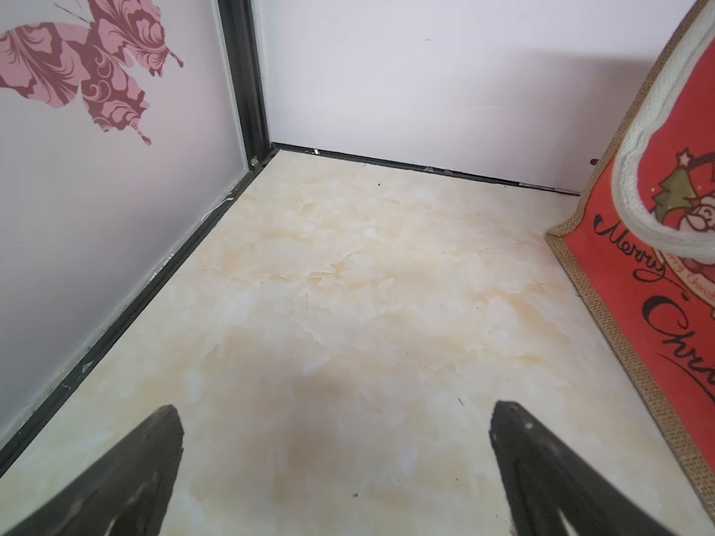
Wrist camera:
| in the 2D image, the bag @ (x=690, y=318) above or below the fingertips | above |
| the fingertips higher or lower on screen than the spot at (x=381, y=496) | higher |
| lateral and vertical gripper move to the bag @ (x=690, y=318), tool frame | 8.6 inches right, then 1.6 inches down |
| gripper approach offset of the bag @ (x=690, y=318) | 3.7 inches |
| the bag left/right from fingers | 8.6 inches right |
